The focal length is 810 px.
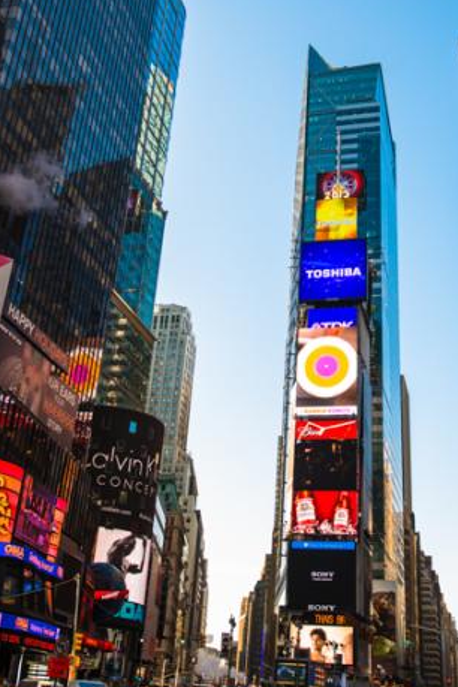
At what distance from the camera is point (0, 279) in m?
61.4

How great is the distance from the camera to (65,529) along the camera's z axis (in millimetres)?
77539

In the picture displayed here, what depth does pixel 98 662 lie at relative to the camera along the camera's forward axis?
82.2m

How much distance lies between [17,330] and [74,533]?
21493 mm

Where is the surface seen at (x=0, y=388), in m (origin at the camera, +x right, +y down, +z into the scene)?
(-17.48, 3.29, 63.55)

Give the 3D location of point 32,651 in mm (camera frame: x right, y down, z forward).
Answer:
(-13584, 21198, 59049)

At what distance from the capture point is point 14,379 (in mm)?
66760

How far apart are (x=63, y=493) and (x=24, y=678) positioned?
21698 mm

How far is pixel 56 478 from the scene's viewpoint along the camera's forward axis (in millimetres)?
74885

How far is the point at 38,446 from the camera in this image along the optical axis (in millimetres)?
70520

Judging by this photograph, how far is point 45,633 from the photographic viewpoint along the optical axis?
2311 inches

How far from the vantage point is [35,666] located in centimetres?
6019

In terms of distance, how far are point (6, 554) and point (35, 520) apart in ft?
26.8

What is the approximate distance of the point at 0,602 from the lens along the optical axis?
55849 millimetres

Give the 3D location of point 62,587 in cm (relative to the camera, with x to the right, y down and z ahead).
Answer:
(-1469, 2136, 7467)
